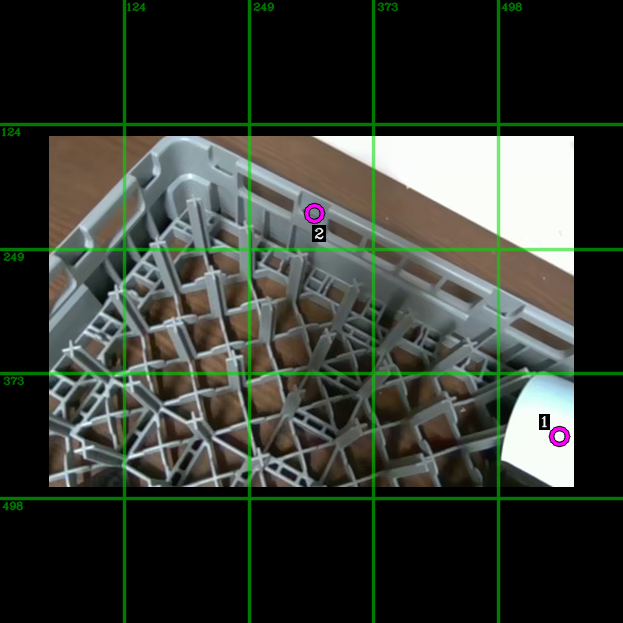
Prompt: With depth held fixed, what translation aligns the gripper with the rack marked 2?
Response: Right: 11 mm / up: 14 mm.

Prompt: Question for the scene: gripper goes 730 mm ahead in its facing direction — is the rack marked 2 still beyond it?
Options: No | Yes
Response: No

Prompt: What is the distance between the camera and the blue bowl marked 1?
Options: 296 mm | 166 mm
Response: 296 mm

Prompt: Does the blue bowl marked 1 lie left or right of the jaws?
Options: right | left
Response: right

